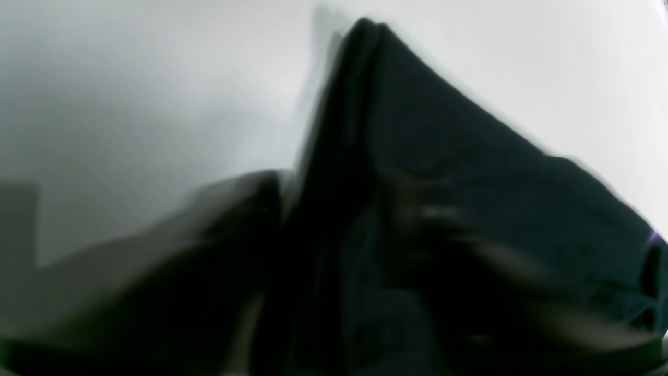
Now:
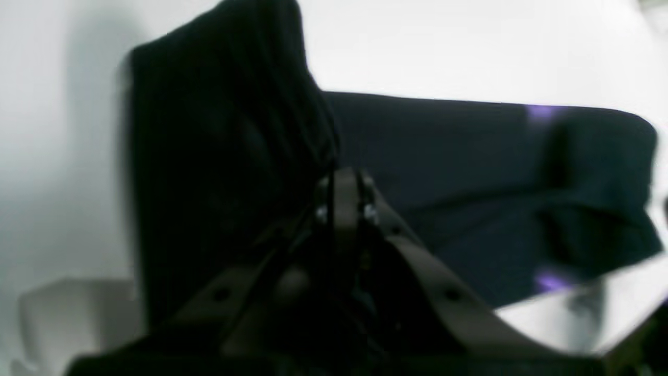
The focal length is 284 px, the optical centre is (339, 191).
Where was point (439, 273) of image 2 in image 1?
on the gripper
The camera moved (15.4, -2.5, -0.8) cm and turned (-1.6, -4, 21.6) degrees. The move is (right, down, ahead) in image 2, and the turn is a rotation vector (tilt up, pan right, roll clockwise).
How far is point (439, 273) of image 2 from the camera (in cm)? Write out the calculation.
Match in image 1: it moves with the camera, so can't triangulate
Depth ~ 6.8 cm
